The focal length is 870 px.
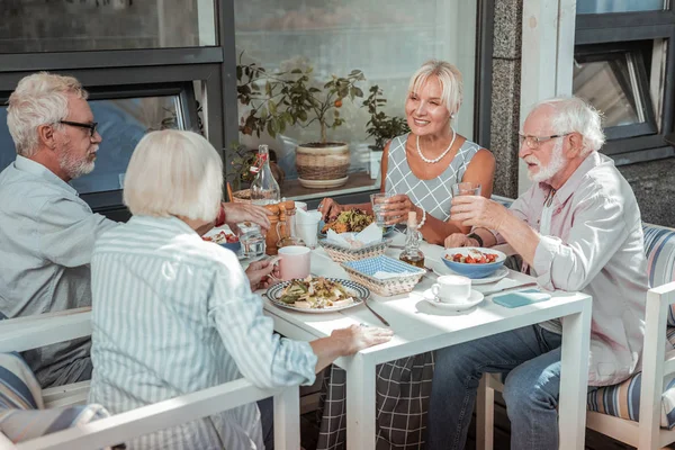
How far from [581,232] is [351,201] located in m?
1.77

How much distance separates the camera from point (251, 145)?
12.1 ft

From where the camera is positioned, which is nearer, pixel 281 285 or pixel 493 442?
pixel 281 285

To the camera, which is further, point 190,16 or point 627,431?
point 190,16

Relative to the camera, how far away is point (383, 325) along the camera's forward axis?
200 cm

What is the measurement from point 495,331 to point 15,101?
1420mm

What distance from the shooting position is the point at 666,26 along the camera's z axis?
460 cm

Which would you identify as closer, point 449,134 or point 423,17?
point 449,134

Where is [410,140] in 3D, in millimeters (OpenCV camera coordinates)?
(272, -319, 3277)

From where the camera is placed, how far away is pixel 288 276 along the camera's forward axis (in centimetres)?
232

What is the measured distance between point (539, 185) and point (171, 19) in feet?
5.14

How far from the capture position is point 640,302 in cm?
238

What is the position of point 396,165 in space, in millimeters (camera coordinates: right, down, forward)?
(220, -220, 3244)

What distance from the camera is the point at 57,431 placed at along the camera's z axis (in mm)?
1533

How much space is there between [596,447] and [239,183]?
1657 mm

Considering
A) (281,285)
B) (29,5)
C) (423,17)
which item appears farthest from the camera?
(423,17)

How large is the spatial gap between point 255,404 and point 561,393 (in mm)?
815

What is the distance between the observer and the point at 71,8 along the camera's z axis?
10.4 feet

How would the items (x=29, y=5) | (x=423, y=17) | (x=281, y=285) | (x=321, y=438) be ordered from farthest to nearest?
1. (x=423, y=17)
2. (x=29, y=5)
3. (x=321, y=438)
4. (x=281, y=285)

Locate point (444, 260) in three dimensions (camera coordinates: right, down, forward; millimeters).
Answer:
(292, 96, 2371)

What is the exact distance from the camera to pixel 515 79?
4.12 metres

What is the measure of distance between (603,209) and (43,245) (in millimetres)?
1463

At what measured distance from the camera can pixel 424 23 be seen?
4145 millimetres
